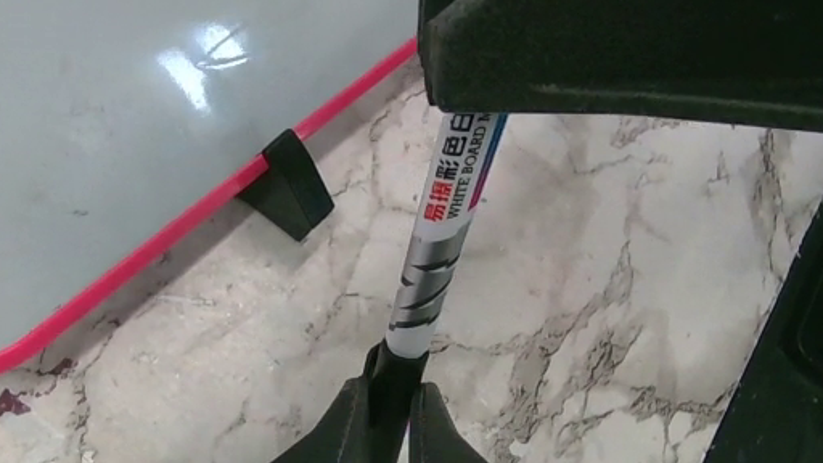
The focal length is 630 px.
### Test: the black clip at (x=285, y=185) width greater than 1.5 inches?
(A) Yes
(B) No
(B)

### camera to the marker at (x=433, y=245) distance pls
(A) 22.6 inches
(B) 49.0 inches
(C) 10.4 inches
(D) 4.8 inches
(D)

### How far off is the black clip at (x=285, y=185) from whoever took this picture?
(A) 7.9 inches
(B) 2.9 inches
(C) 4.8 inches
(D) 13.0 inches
(A)

